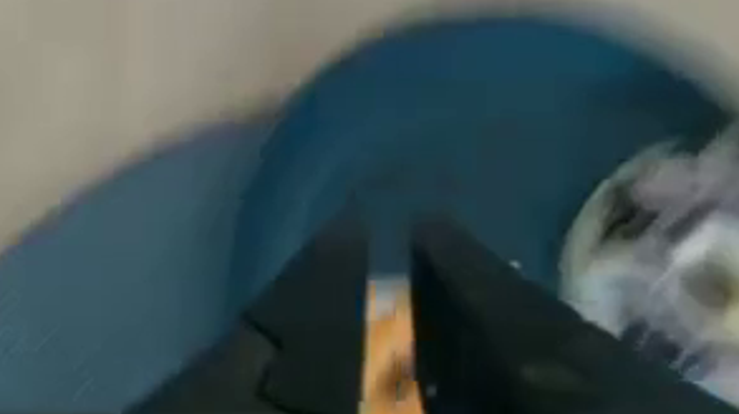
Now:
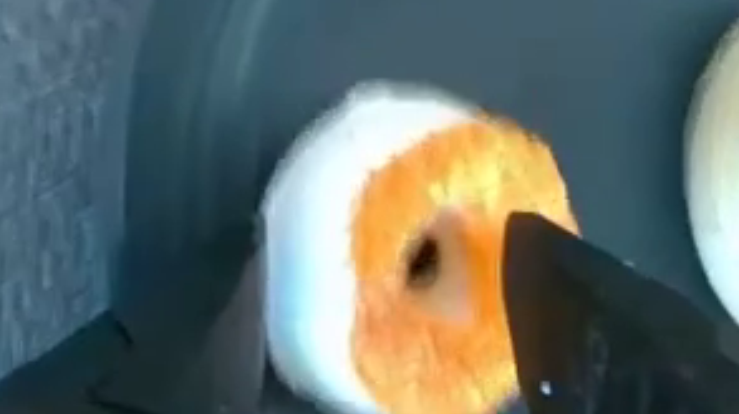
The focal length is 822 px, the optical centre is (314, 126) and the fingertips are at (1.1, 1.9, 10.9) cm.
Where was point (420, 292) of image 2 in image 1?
[398, 399]
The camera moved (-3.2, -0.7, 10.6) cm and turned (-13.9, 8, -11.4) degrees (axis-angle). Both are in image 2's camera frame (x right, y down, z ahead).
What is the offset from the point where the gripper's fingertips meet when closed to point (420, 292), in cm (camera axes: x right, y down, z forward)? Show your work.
In image 1: (398, 399)
Lens distortion: small
With the camera's turn undone = (398, 399) rotated by (13.9, -8, 11.4) degrees = (248, 190)
Shift in x = 248 - 420 = -172 px
Pixels from centre = 248 - 314 = -66 px
Depth = (focal length * move right - pixels from centre * move ahead) / shift = (822 * (-3.2) - (-66) * 10.6) / (-172) = (-2630.4 - (-699.6)) / (-172) = -1930.8 / (-172) = 11.2 cm
Right of the camera = (x - centre x) * depth / focal length = (420 - 314) * 11.2 / 822 = 1.4 cm
Down from the camera = (y - centre y) * depth / focal length = (292 - 126) * 11.2 / 822 = 2.3 cm
Offset = (right, down, depth) - fingertips = (1.4, 2.3, 11.2) - (1.1, 1.9, 10.9) = (0.3, 0.4, 0.3) cm
Between the fingers? yes
